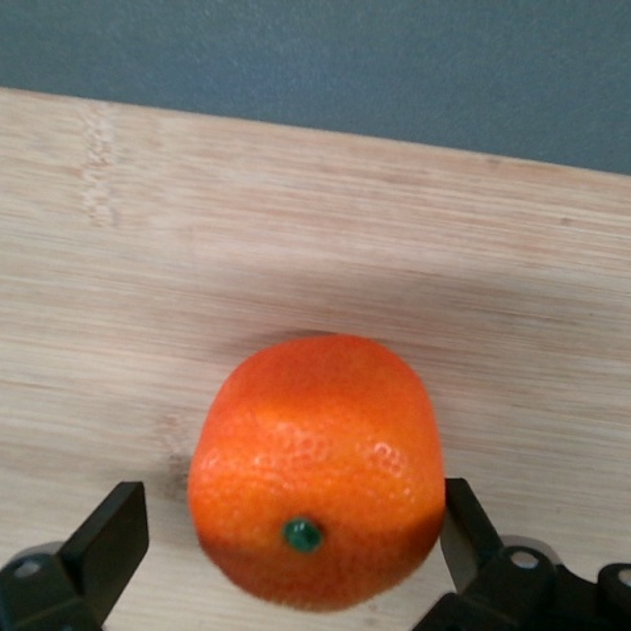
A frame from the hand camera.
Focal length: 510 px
distance from camera to the orange at (316, 472)?
a: 0.11m b: 0.20m
a
side-to-side offset of the cutting board at (103, 253) from fingertips
a: 0.06m left b: 0.06m right
a
Operator question: how far should I jog the arm left/right and up/down to center on the orange at (316, 472)?
a: 0.01m right, 0.03m down b: 0.01m right, 0.03m up
b
In the gripper's camera frame: up or down to point at the cutting board at (103, 253)?
a: up b: down
a
